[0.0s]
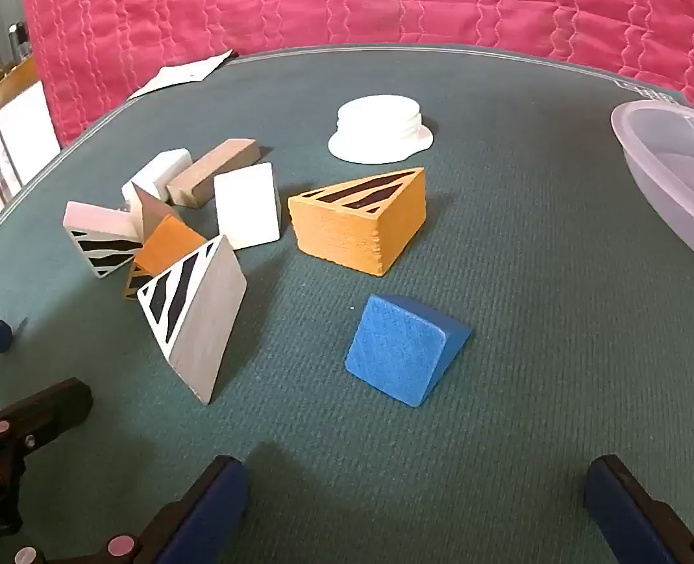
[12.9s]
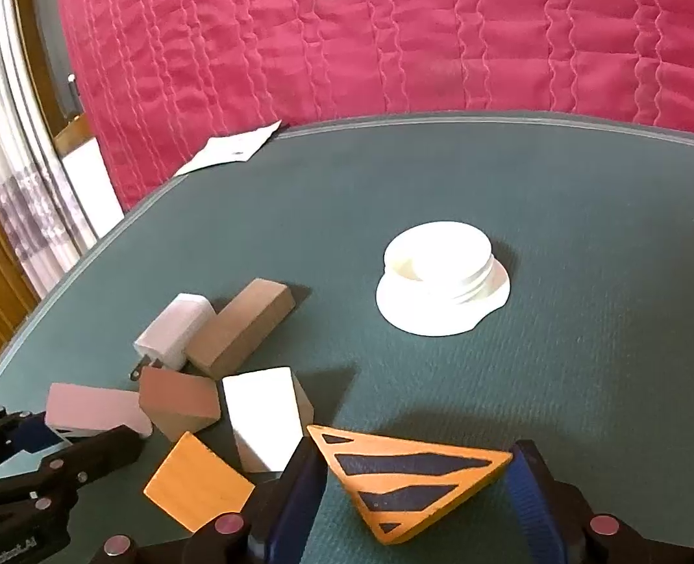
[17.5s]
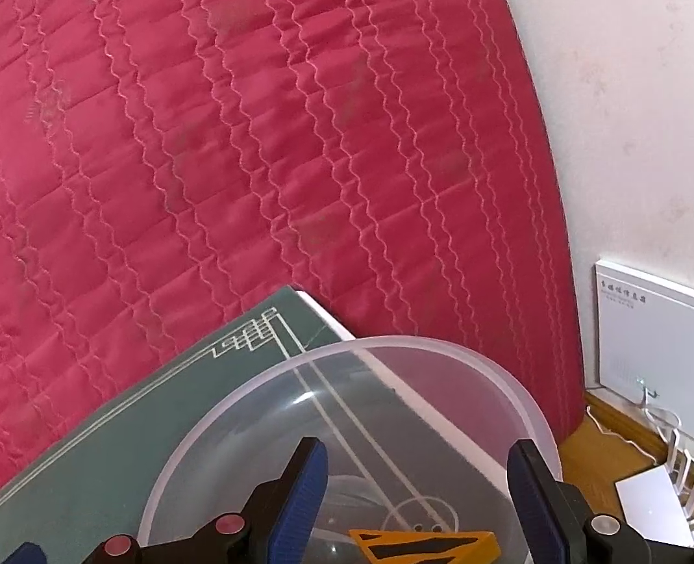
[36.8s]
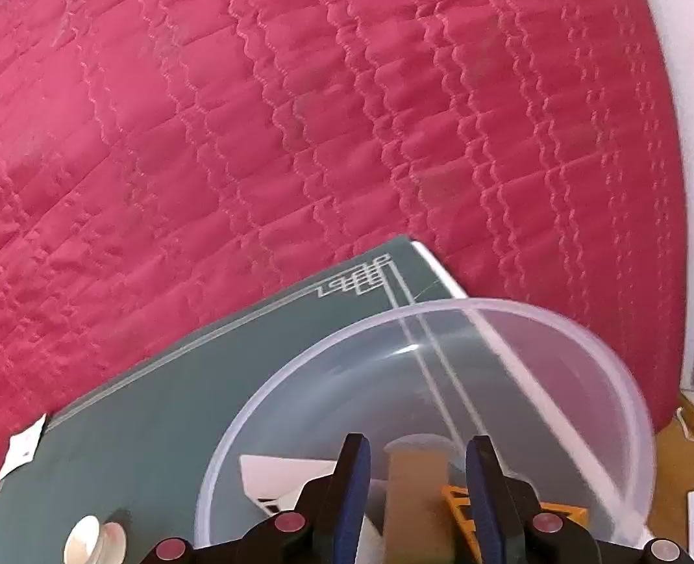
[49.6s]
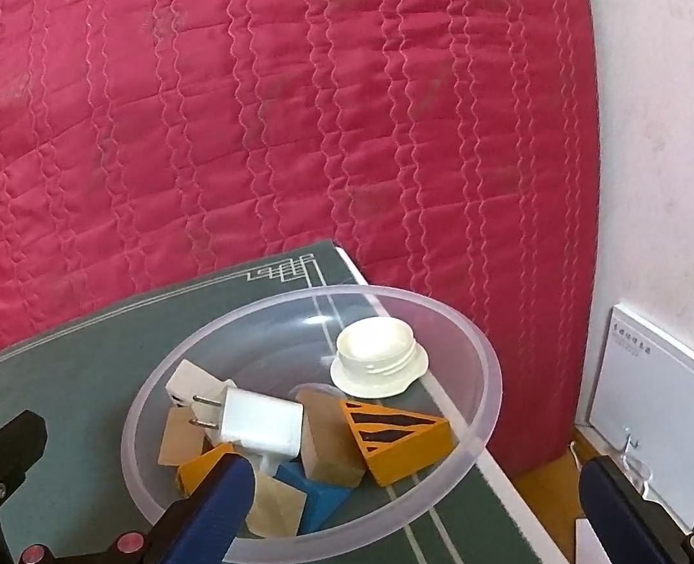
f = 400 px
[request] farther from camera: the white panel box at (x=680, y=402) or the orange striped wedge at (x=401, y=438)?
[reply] My answer is the white panel box.
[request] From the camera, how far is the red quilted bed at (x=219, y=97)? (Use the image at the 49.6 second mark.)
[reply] Looks like 46.2 cm.
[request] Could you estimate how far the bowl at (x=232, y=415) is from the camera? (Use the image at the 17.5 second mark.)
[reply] Its depth is about 24.8 cm.
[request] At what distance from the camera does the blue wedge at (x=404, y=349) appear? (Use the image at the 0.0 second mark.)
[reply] Maybe 12.2 cm.
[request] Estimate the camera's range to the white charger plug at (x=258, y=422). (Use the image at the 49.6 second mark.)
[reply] That's 18.7 cm.
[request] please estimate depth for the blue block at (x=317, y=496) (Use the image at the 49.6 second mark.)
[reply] I'd estimate 16.3 cm.
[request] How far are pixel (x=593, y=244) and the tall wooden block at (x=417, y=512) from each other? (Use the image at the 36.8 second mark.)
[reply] I'd say 52.1 cm.
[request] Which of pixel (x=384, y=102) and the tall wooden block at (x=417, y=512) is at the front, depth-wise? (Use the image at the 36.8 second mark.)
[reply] The tall wooden block at (x=417, y=512) is nearer the lens.
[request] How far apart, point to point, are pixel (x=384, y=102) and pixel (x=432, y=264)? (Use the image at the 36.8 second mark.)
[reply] They're about 20.7 cm apart.
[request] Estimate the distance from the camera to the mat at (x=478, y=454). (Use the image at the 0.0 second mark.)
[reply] The camera is 10.6 cm from the mat at (x=478, y=454).
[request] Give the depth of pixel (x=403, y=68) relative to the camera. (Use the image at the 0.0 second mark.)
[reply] 37.3 cm from the camera.
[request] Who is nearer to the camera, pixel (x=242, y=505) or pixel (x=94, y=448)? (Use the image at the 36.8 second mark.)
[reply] pixel (x=242, y=505)
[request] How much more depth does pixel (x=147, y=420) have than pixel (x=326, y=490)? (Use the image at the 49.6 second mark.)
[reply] Pixel (x=147, y=420) is 4.9 cm farther back.
